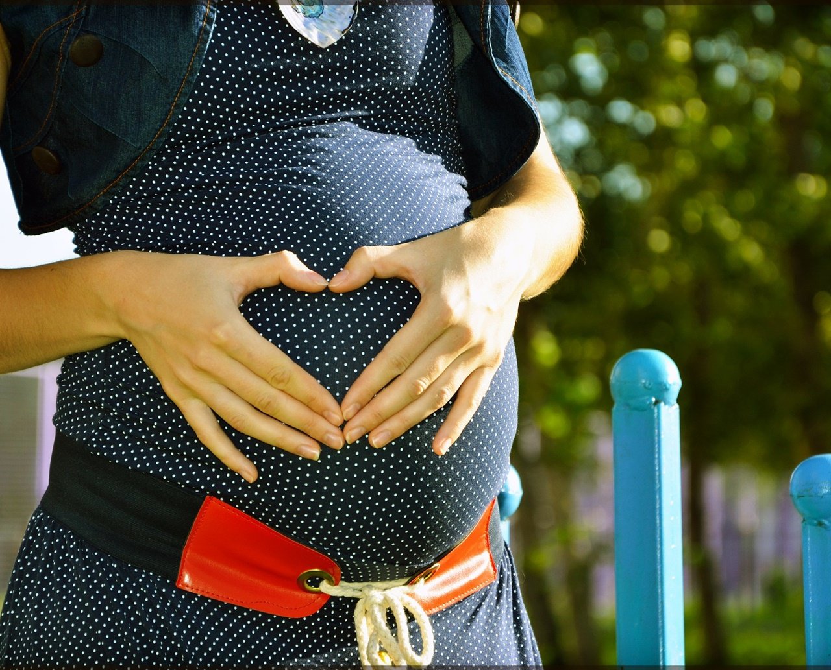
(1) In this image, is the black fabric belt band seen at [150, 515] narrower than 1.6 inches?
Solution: No
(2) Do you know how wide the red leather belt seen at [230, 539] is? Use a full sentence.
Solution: A gripper closing on the red leather belt seen at [230, 539] needs an opening of about 2.6 inches.
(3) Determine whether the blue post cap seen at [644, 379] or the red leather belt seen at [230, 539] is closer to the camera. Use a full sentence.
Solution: From the camera's viewpoint, the closer of the blue post cap seen at [644, 379] and the red leather belt seen at [230, 539] is the red leather belt.
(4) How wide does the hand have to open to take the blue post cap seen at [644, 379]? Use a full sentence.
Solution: The true width of the blue post cap seen at [644, 379] is 2.8 inches.
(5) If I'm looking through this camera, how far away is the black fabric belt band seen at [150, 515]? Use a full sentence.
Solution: The black fabric belt band seen at [150, 515] sits 39.5 inches from the camera.
